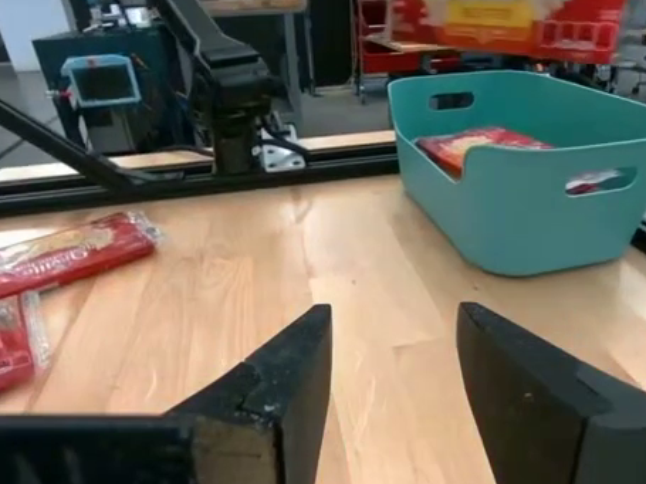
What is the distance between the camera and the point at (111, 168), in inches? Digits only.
21
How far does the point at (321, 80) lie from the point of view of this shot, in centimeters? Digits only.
410
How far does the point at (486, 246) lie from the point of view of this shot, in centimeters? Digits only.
37
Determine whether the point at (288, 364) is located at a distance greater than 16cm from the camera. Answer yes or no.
no
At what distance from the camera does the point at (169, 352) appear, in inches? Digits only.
13
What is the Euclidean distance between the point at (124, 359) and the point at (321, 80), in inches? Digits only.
160
